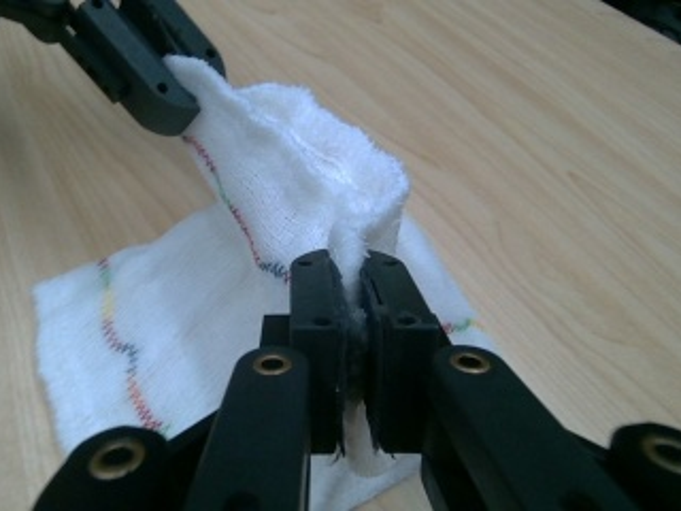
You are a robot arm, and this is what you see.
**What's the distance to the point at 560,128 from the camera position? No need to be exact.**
Approximately 288 mm.

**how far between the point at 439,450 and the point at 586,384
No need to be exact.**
Roughly 150 mm in a straight line.

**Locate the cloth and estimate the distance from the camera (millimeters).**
303,182, 102 mm

